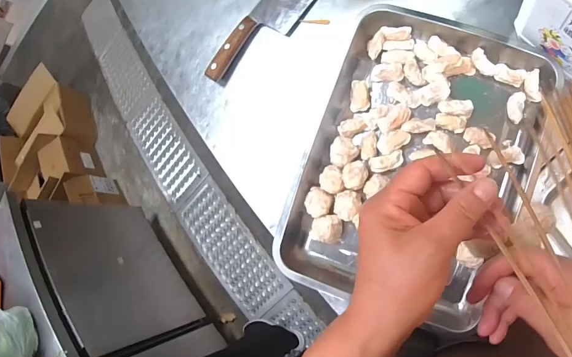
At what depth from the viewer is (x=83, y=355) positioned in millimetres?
877

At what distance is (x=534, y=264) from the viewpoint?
0.678 ft

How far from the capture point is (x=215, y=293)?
65.08 inches

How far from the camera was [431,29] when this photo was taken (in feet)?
1.614

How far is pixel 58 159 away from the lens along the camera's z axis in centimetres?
169.6

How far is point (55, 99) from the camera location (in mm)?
1801

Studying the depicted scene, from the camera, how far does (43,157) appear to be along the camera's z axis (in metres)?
1.673

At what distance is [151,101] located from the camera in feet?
6.147

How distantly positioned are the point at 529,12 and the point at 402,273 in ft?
1.274

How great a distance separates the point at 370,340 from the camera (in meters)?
0.211

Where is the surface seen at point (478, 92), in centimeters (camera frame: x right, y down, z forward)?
(25.6, -12.5, 46.6)

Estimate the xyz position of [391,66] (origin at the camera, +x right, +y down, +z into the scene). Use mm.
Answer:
(139, -158, 501)

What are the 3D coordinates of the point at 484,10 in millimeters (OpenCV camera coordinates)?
(275, -263, 472)
